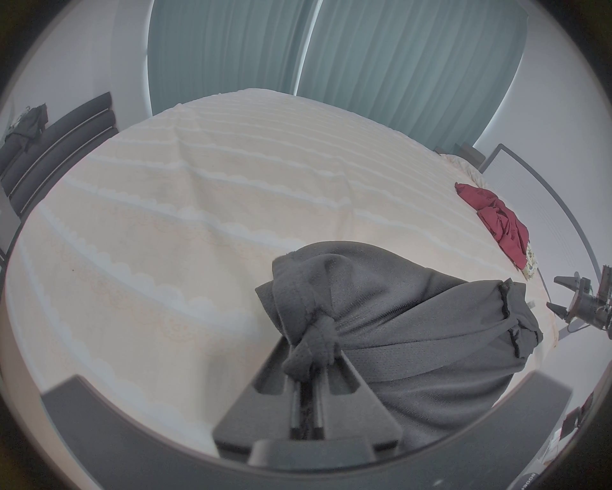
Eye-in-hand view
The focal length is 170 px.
Tell me how far it is between the surface at 222,339 and the surface at 347,116. (in mm)
approximately 994 millimetres

Tell me how far it is between the surface at 323,192 and the surface at 302,150. (in mm)
approximately 130 millimetres

Pick the nearer of the surface at 347,116 and the surface at 302,150.
the surface at 302,150

Which is at a greater distance from the camera, the surface at 171,323 or the surface at 361,160?
the surface at 361,160

From this vantage point, how far off is the surface at 251,171? (in mm)
approximately 201 millimetres

Give the depth of the surface at 222,339 relative to the camera. (in mm)
approximately 90 millimetres

Tell me the distance from the viewpoint to the surface at 323,192. (in mm)
approximately 209 millimetres

